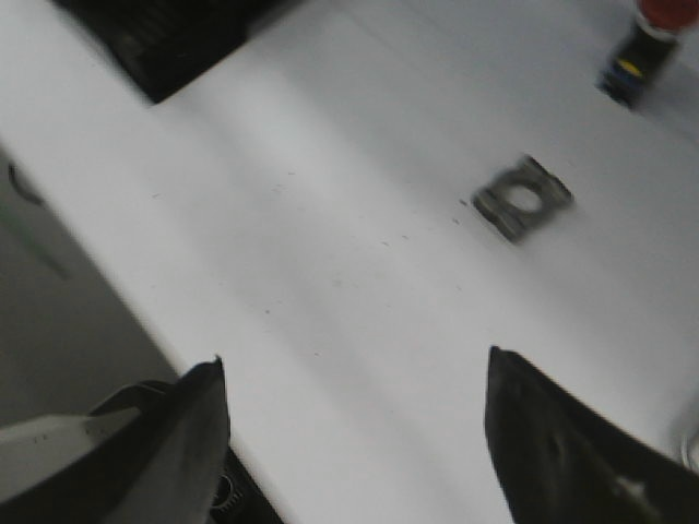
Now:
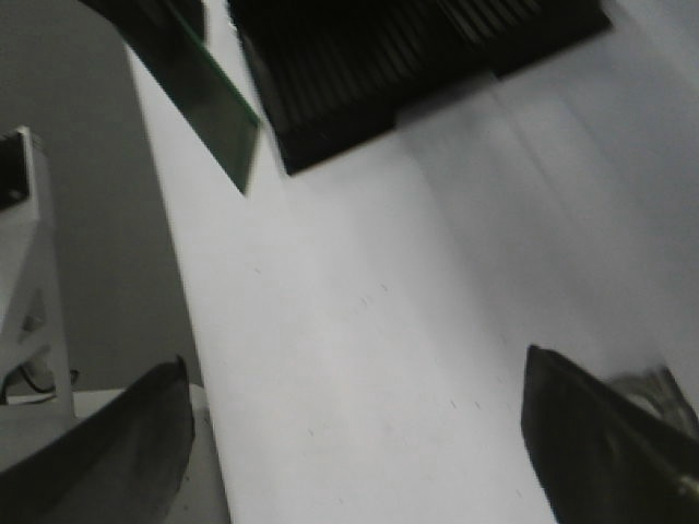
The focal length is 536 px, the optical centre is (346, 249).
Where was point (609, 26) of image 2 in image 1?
out of view
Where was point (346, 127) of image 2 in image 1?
[201, 42]
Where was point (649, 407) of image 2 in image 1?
[529, 190]
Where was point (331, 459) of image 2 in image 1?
[299, 327]
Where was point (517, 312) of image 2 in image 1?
[409, 158]
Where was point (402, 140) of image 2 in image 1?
[256, 49]
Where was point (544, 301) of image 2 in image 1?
[426, 143]
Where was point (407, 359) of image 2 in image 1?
[334, 224]
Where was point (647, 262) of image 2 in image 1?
[489, 93]
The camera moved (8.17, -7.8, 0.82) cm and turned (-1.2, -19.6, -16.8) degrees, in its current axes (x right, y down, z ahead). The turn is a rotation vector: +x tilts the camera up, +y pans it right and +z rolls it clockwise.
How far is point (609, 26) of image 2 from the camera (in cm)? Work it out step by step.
In image 1: out of view, so can't triangulate
Depth by eye ≈ 40.7 cm
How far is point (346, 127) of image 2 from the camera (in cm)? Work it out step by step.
In image 1: (201, 42)
Lens distortion: small
Without the rotation = (201, 42) rotated by (1.2, 19.6, 16.8) degrees = (452, 26)
Shift in x = 452 − 346 = 106 px
Pixels from centre = 452 − 346 = 106 px
Depth = (focal length × move right − pixels from centre × move ahead) / shift = (536 × 8.17 − 106 × 0.82) / 106 = (4379.12 − 86.92) / 106 = 4292.2 / 106 = 40.5 cm
